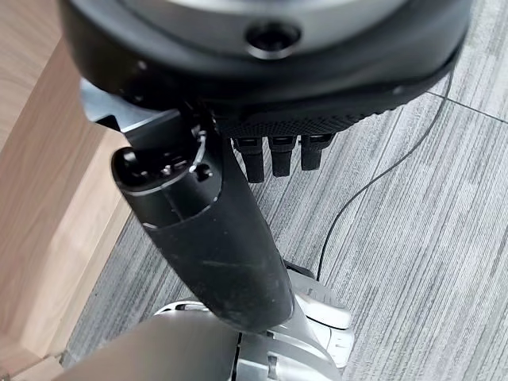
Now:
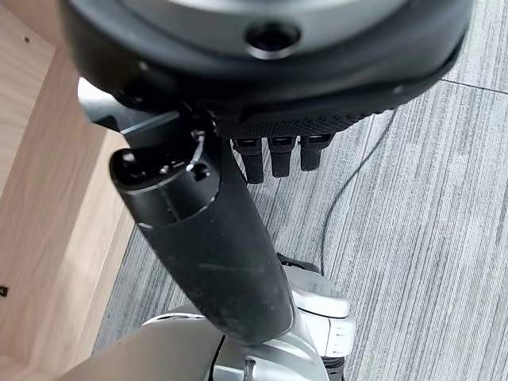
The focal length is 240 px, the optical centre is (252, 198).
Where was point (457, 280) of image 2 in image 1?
[448, 305]
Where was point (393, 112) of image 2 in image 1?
[411, 130]
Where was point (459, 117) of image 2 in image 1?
[475, 146]
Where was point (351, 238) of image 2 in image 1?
[351, 250]
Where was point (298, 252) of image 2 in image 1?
[297, 256]
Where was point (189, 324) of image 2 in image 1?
[205, 329]
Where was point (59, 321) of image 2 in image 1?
[45, 293]
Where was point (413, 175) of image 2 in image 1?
[421, 196]
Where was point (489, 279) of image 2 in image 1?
[478, 309]
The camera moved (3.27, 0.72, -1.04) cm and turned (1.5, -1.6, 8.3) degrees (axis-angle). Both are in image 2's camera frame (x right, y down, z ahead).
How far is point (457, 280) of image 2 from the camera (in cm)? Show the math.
Match in image 1: (448, 305)
Lens distortion: small
Corrected for the turn = (448, 305) rotated by (-1.5, 1.6, -8.3) degrees = (476, 284)
Parallax in x = 476 - 457 = 19 px
Pixels from centre = 476 - 252 = 224 px
Depth = (focal length * move right - pixels from centre * move ahead) / parallax = (240 * 3.27 - 224 * (-1.04)) / 19 = (784.8 - (-232.96)) / 19 = 1017.76 / 19 = 53.6 cm
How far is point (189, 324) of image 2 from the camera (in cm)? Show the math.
Match in image 1: (205, 329)
Lens distortion: small
Corrected for the turn = (205, 329) rotated by (-1.5, 1.6, -8.3) degrees = (231, 342)
Parallax in x = 231 - 189 = 42 px
Pixels from centre = 231 - 252 = -21 px
Depth = (focal length * move right - pixels from centre * move ahead) / parallax = (240 * 3.27 - (-21) * (-1.04)) / 42 = (784.8 - 21.84) / 42 = 762.96 / 42 = 18.2 cm
